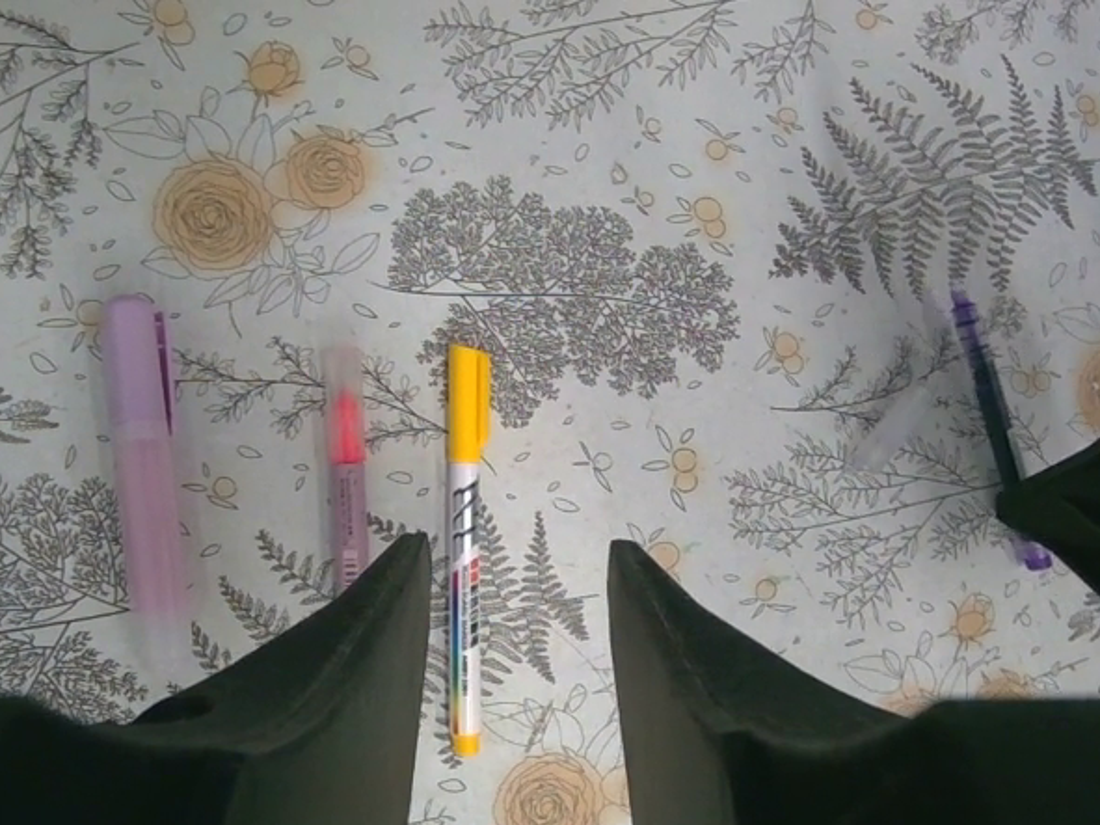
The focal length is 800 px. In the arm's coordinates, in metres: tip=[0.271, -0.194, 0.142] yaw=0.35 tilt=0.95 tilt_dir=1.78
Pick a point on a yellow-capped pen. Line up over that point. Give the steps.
Yellow-capped pen: pixel (464, 540)
Where the gripper would land: (453, 533)
Offset right in the picture ≈ 0.003 m
Offset up in the picture ≈ -0.002 m
Picture right, in the arm's axes = (cos(yaw), sin(yaw)) = (cos(0.35), sin(0.35)) = (0.939, 0.343)
Picture up, in the arm's axes = (-sin(yaw), cos(yaw)) = (-0.343, 0.939)
Move = offset right * picture right + offset up * picture up = 0.003 * (0.939, 0.343) + (-0.002) * (-0.343, 0.939) = (0.004, -0.001) m
Goal = tip + move = (0.271, -0.194) + (0.004, -0.001) = (0.275, -0.195) m
Distance to move = sqrt(0.004^2 + (-0.001)^2) = 0.004 m
Lined up to begin with (within 0.02 m)? 0.004 < 0.02, so yes
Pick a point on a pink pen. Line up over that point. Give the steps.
Pink pen: pixel (343, 466)
Where the gripper would land: (453, 533)
Offset right in the picture ≈ -0.038 m
Offset up in the picture ≈ 0.022 m
Picture right, in the arm's axes = (cos(yaw), sin(yaw)) = (cos(0.35), sin(0.35)) = (0.939, 0.343)
Picture up, in the arm's axes = (-sin(yaw), cos(yaw)) = (-0.343, 0.939)
Move = offset right * picture right + offset up * picture up = -0.038 * (0.939, 0.343) + 0.022 * (-0.343, 0.939) = (-0.043, 0.008) m
Goal = tip + move = (0.271, -0.194) + (-0.043, 0.008) = (0.228, -0.186) m
Distance to move = sqrt((-0.043)^2 + 0.008^2) = 0.044 m
Lined up to begin with (within 0.02 m)? 0.044 >= 0.02, so no
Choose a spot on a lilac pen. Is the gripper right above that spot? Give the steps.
Lilac pen: pixel (140, 459)
Where the gripper would land: (453, 533)
Offset right in the picture ≈ -0.099 m
Offset up in the picture ≈ 0.023 m
Picture right, in the arm's axes = (cos(yaw), sin(yaw)) = (cos(0.35), sin(0.35)) = (0.939, 0.343)
Picture up, in the arm's axes = (-sin(yaw), cos(yaw)) = (-0.343, 0.939)
Move = offset right * picture right + offset up * picture up = -0.099 * (0.939, 0.343) + 0.023 * (-0.343, 0.939) = (-0.101, -0.012) m
Goal = tip + move = (0.271, -0.194) + (-0.101, -0.012) = (0.170, -0.206) m
Distance to move = sqrt((-0.101)^2 + (-0.012)^2) = 0.102 m
Lined up (within 0.02 m)? 0.102 >= 0.02, so no
